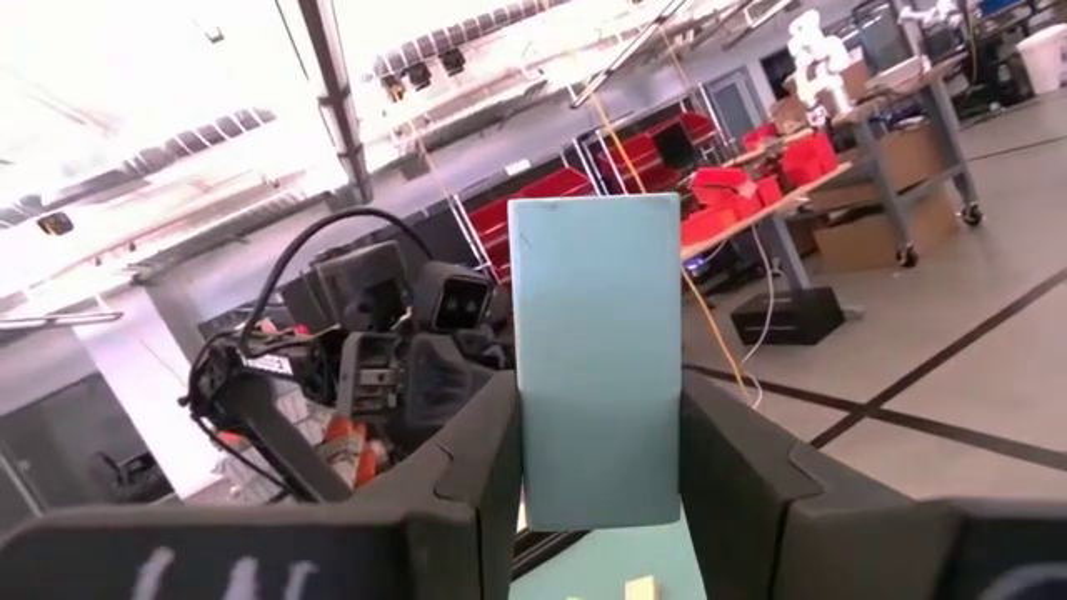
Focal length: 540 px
1. Please work out how wide the mint block is.
Something like 29 millimetres.
2. Actual length of the mint block, please.
I'd put the mint block at 59 millimetres.
3. What's the depth of the mint block in this frame?
Roughly 95 millimetres from the viewpoint.
